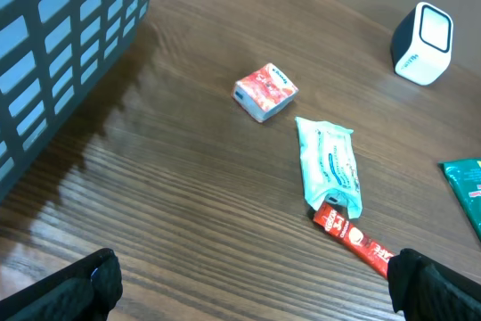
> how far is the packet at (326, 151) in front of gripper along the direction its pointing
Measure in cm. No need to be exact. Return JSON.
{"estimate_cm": 24}
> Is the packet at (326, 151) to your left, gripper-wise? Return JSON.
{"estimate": false}
